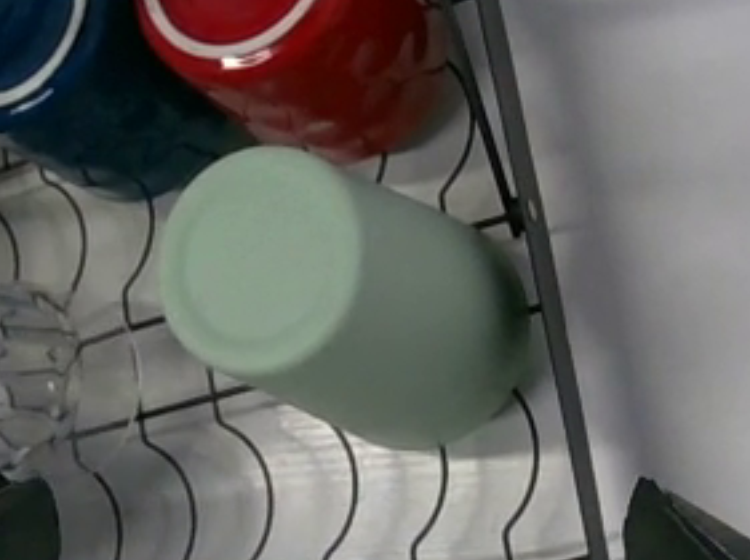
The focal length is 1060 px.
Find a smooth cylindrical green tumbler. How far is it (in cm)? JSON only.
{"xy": [318, 286], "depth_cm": 26.1}
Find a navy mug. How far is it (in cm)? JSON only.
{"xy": [46, 65], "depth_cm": 35.5}
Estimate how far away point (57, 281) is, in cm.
47.3
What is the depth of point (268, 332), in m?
0.27
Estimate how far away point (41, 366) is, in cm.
38.9
